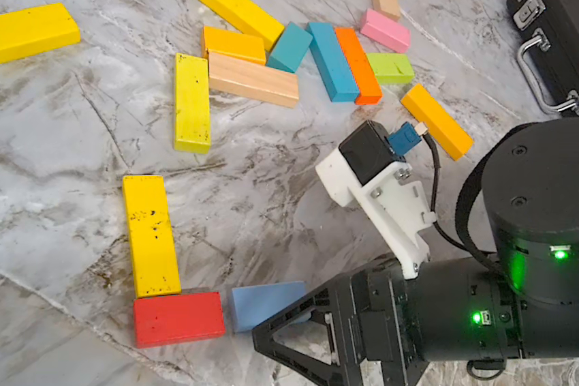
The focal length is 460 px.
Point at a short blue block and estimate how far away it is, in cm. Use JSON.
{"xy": [336, 73], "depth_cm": 47.7}
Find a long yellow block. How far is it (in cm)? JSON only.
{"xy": [245, 16], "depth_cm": 45.9}
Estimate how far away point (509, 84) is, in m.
0.627
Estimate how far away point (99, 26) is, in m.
0.402
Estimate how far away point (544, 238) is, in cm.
17.9
